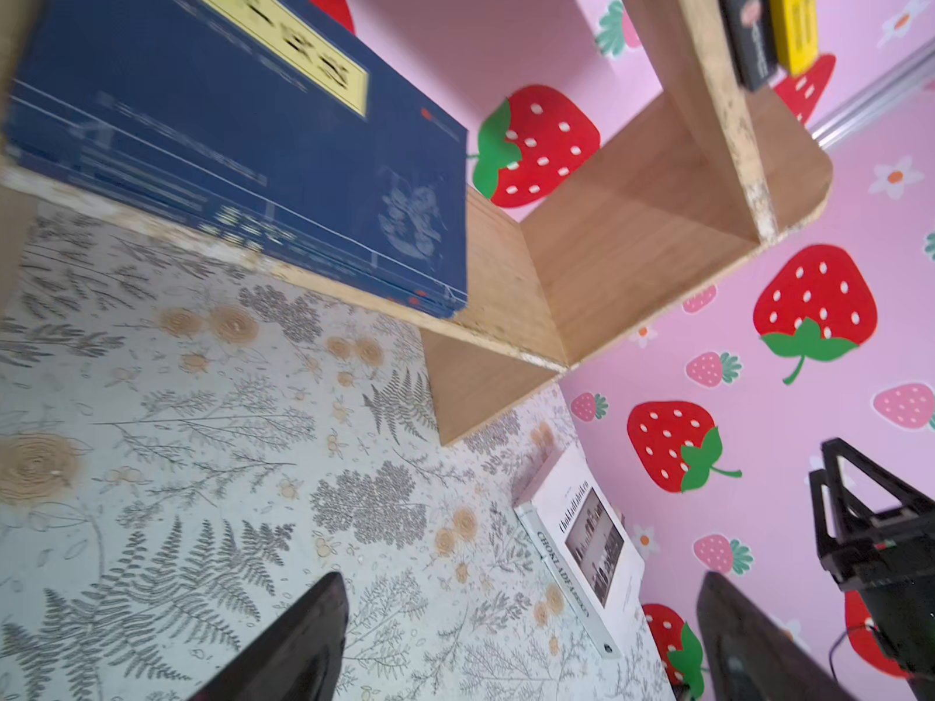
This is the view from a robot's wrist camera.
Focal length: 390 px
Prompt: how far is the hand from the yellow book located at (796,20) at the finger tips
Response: 23.4 cm

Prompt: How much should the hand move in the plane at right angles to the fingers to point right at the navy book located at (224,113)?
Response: Left: 12.4 cm, then up: 10.4 cm

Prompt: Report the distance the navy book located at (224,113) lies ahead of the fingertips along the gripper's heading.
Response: 13.2 cm

